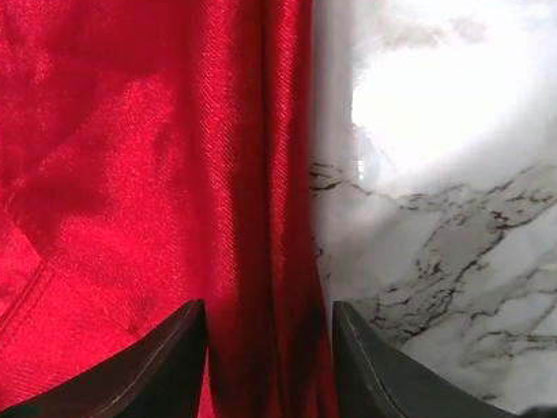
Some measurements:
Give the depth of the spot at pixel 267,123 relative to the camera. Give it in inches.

5.4

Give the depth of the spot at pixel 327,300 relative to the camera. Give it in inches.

6.1

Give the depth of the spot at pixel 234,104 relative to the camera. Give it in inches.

5.2

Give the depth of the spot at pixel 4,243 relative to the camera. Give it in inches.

8.0

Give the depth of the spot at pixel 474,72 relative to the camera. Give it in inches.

5.0

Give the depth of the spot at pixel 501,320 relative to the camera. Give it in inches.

5.3

